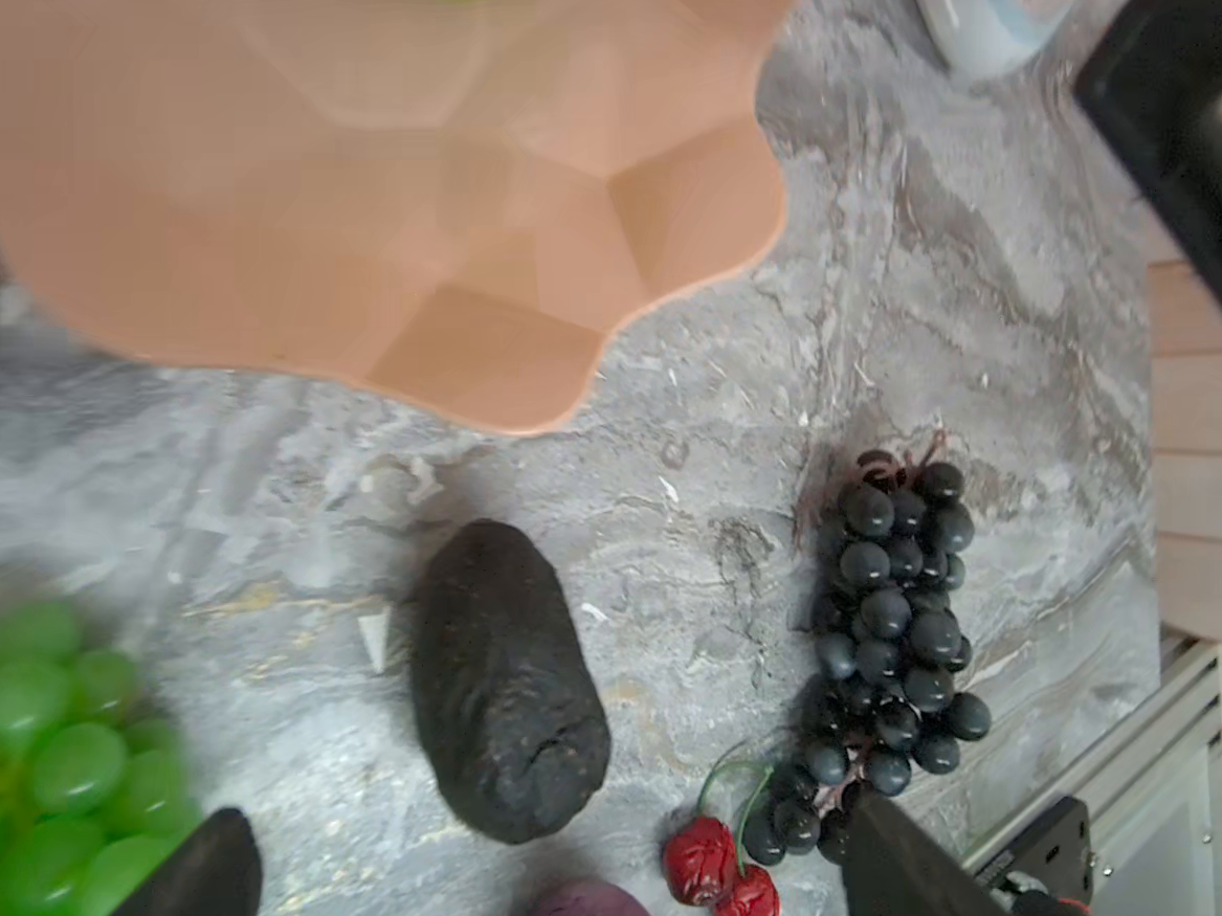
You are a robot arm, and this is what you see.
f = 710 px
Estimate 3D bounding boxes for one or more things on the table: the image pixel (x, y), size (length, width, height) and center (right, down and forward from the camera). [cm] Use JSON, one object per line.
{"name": "black avocado", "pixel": [513, 730], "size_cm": [8.0, 4.8, 5.0], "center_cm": [-3.9, 5.9, 21.5]}

